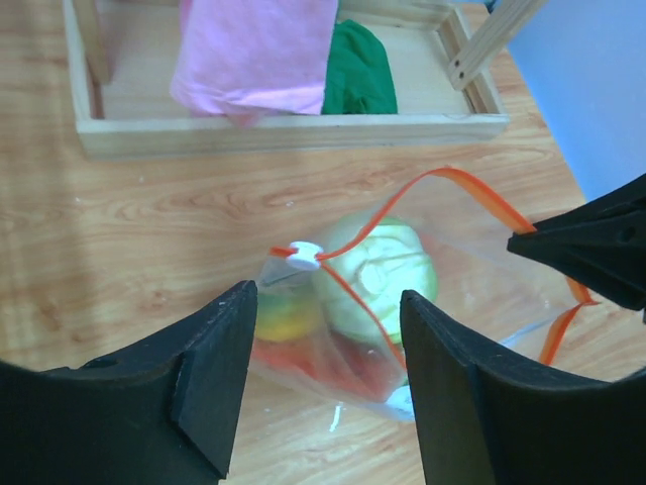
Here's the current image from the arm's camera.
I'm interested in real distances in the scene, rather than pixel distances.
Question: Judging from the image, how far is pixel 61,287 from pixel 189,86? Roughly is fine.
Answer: 0.24 meters or so.

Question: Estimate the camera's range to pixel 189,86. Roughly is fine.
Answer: It's 0.26 meters away.

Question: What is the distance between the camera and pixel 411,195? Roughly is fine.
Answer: Its depth is about 0.54 meters.

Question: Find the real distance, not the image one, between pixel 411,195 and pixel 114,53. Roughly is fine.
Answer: About 0.41 meters.

